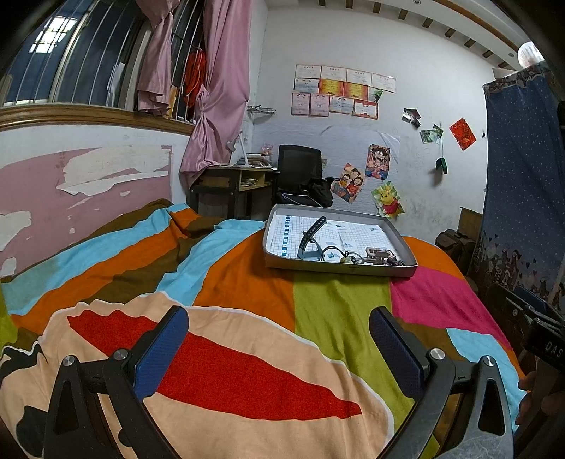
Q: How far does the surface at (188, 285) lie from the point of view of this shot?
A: 43.6 centimeters
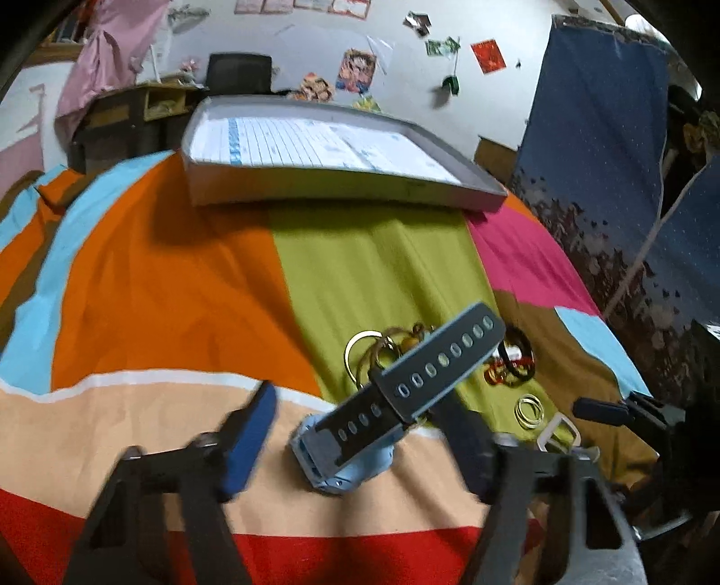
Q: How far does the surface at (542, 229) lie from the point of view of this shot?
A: 38.2 centimeters
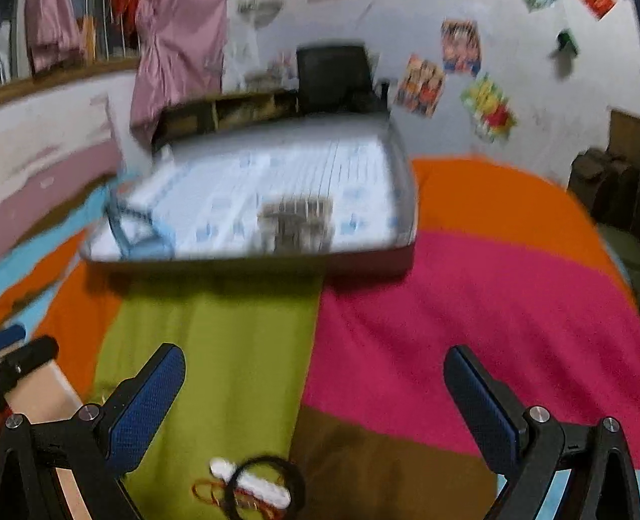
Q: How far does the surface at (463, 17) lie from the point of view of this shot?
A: 131.3 centimeters
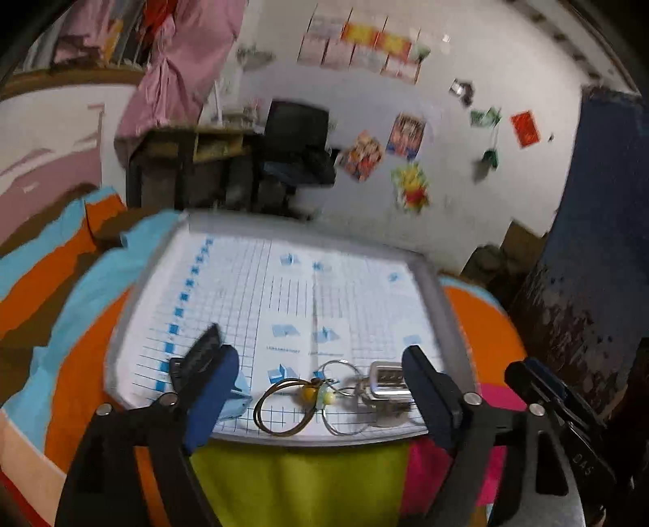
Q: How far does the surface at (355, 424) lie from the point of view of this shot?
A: 18.9 centimeters
